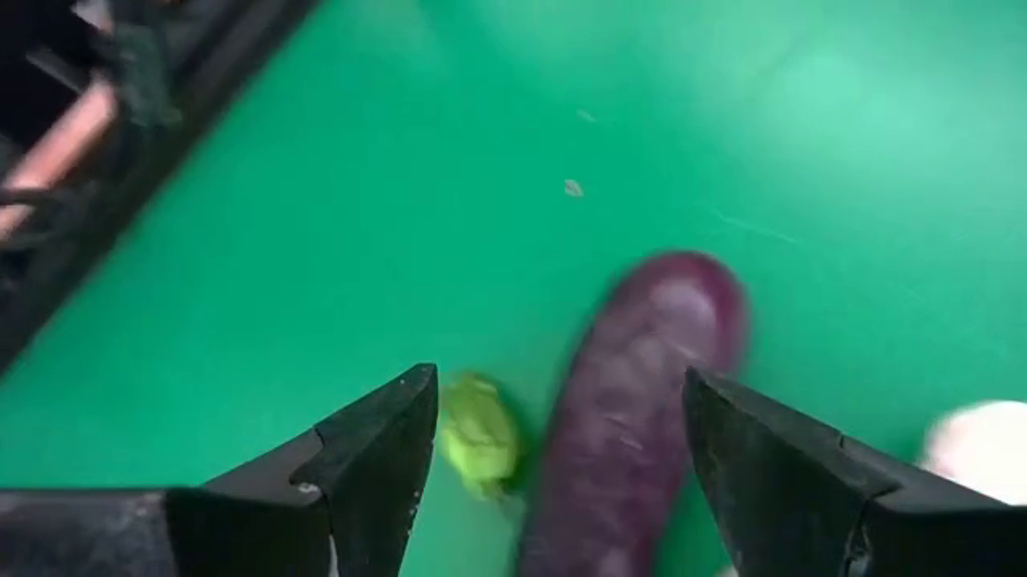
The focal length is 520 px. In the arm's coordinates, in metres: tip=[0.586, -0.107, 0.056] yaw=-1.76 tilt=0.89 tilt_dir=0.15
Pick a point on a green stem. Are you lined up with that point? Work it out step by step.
Green stem: at (478, 436)
Spot straight below the gripper: (598, 412)
Gap right in the image: about -0.041 m
Gap up in the image: about -0.001 m
Image right, in the arm's axes = (cos(yaw), sin(yaw)) = (cos(-1.76), sin(-1.76)) = (-0.188, -0.982)
Image up, in the arm's axes = (-sin(yaw), cos(yaw)) = (0.982, -0.188)
Move = gap right * image right + gap up * image up = -0.041 * (-0.188, -0.982) + (-0.001) * (0.982, -0.188) = (0.007, 0.040) m
New position = tip + move = (0.586, -0.107) + (0.007, 0.040) = (0.593, -0.067) m
Distance to move = sqrt(0.007^2 + 0.040^2) = 0.041 m
Lined up (within 0.02 m)? 0.041 >= 0.02, so no
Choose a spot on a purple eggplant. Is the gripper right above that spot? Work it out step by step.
Purple eggplant: at (634, 419)
Spot straight below the gripper: (598, 412)
Gap right in the image: about 0.009 m
Gap up in the image: about -0.002 m
Image right, in the arm's axes = (cos(yaw), sin(yaw)) = (cos(-1.76), sin(-1.76)) = (-0.188, -0.982)
Image up, in the arm's axes = (-sin(yaw), cos(yaw)) = (0.982, -0.188)
Move = gap right * image right + gap up * image up = 0.009 * (-0.188, -0.982) + (-0.002) * (0.982, -0.188) = (-0.004, -0.008) m
New position = tip + move = (0.586, -0.107) + (-0.004, -0.008) = (0.582, -0.115) m
Distance to move = sqrt((-0.004)^2 + (-0.008)^2) = 0.009 m
Lined up (within 0.02 m)? 0.009 < 0.02, so yes
